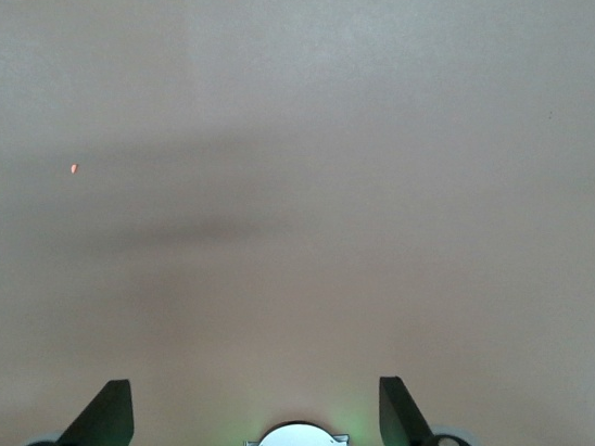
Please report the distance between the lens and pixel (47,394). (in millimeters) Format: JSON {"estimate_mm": 692}
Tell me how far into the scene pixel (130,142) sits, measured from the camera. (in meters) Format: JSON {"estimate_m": 0.562}
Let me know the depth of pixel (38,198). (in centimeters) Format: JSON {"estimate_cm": 58.0}
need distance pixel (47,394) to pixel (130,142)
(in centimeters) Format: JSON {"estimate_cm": 46.8}
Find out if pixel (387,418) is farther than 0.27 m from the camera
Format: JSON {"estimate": false}
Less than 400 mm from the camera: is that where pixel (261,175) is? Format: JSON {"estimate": false}
